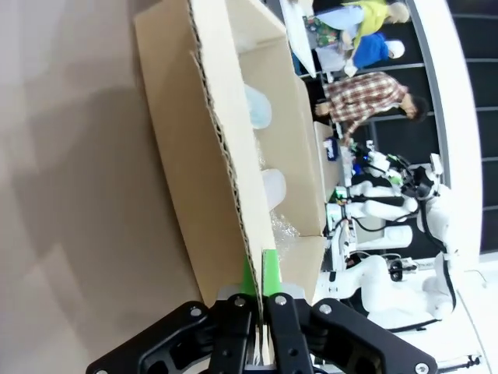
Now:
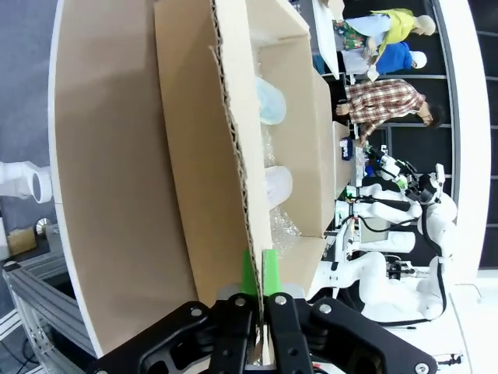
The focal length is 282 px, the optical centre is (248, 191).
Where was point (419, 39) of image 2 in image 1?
[394, 27]
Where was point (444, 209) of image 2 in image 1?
[444, 203]
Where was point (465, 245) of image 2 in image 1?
[463, 230]
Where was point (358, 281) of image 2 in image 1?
[359, 289]
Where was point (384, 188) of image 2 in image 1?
[374, 185]
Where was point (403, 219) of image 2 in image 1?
[398, 215]
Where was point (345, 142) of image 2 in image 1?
[329, 142]
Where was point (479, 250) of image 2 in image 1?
[478, 235]
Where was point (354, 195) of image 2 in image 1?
[345, 196]
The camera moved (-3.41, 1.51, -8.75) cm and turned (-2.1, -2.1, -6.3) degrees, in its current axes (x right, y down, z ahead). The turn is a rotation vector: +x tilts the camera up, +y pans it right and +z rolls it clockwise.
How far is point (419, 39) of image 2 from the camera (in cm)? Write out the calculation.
In image 1: (394, 27)
Lens distortion: too large to triangulate
Estimated depth ≈ 349.4 cm
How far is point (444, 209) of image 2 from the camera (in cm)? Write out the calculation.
In image 1: (444, 203)
Lens distortion: too large to triangulate
Estimated depth ≈ 83.4 cm
